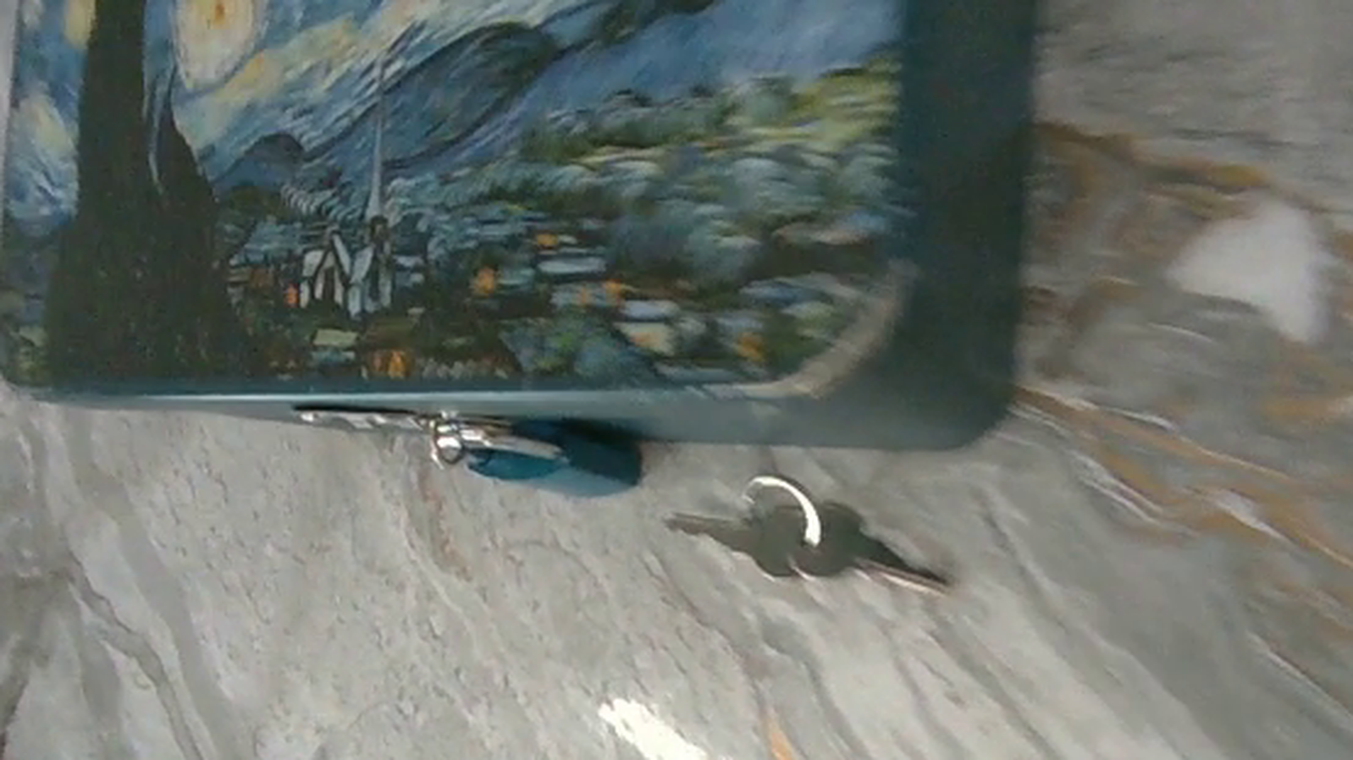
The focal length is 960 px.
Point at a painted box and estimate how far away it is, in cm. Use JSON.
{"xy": [499, 157], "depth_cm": 11.9}
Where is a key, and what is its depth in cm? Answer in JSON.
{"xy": [804, 536], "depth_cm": 17.6}
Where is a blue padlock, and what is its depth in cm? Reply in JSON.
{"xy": [536, 450], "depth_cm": 17.0}
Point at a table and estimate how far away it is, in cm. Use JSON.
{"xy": [1088, 722], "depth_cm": 15.1}
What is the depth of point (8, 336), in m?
0.173
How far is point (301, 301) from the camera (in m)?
0.135
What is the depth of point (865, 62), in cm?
9.6
